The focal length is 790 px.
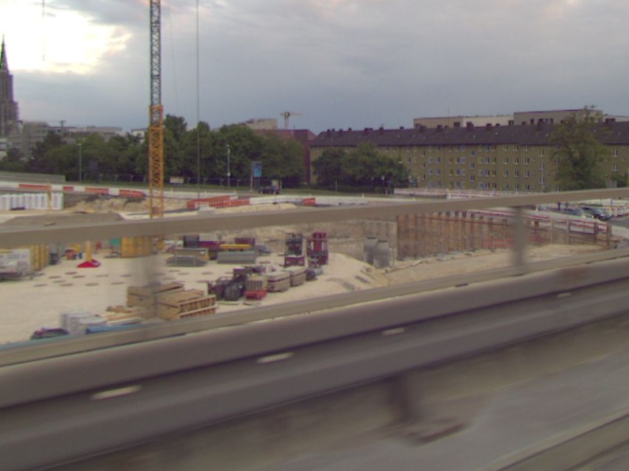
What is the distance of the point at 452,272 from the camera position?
6668 centimetres

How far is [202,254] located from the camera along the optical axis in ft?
205

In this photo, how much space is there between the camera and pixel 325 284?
2094 inches

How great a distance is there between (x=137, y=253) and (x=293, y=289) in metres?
21.4

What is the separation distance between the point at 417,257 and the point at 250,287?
30995 mm

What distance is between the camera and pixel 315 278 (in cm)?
5539

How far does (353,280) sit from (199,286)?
10834 millimetres

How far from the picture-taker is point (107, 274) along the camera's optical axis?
5827cm

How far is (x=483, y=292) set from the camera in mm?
56969

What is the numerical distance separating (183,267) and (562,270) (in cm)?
3152

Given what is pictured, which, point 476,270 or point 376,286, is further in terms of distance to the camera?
point 476,270

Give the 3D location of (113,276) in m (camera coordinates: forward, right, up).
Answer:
(57.16, -14.30, -2.74)

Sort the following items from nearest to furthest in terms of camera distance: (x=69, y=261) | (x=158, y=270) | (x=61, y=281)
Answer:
(x=61, y=281), (x=158, y=270), (x=69, y=261)

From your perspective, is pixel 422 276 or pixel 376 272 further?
pixel 422 276

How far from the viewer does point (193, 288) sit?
45801 mm

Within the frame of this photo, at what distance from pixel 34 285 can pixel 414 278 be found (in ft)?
94.2

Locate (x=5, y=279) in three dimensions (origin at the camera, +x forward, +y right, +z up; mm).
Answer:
(56469, -21599, -2859)

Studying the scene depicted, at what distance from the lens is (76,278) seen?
56.9m

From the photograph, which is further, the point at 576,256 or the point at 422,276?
the point at 576,256

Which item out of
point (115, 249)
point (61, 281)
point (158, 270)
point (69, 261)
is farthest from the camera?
point (115, 249)

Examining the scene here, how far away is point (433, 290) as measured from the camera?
191 feet

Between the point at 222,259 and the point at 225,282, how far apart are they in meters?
13.1

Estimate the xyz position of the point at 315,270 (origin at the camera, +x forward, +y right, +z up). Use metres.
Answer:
(57.15, 0.09, -2.39)
